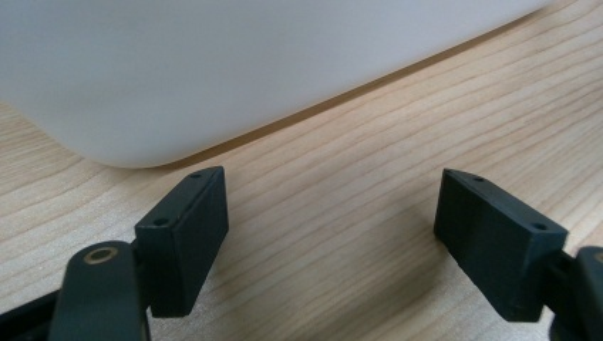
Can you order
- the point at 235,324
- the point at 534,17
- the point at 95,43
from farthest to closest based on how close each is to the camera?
the point at 534,17, the point at 235,324, the point at 95,43

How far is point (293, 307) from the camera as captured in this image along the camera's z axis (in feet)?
0.313

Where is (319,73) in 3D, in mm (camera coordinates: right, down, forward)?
(6, -34, 106)

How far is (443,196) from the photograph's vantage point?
0.292 feet

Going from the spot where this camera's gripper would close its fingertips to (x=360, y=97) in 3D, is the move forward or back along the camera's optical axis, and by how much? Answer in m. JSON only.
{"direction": "forward", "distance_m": 0.021}

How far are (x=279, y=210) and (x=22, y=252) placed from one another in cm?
8.5

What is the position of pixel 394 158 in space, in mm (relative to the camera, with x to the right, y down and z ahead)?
(36, -5, 120)

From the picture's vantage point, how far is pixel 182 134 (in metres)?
0.098

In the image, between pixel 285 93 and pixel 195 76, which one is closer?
pixel 195 76

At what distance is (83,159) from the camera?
117 millimetres

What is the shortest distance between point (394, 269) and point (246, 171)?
6.3cm

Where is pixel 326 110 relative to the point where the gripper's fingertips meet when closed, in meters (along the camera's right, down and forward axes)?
(0.001, -0.033, 0.017)

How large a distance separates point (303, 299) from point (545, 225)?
0.219 ft

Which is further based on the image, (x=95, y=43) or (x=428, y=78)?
(x=428, y=78)

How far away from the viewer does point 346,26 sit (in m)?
0.095

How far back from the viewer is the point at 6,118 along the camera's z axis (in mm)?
126

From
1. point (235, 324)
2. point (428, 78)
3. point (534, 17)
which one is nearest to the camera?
point (235, 324)

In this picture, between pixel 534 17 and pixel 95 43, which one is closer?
pixel 95 43

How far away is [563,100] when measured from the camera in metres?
0.134

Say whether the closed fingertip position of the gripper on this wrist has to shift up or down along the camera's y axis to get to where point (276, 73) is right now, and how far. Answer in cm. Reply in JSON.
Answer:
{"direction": "up", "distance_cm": 3.8}

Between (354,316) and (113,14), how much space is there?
0.100 m

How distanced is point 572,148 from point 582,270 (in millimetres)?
96

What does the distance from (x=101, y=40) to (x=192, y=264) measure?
53 millimetres

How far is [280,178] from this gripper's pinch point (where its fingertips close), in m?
0.018

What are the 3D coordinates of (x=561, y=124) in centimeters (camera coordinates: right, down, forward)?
(10.9, -2.0, 12.8)

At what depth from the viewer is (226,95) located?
0.309 feet

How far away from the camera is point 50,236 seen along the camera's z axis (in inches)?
4.06
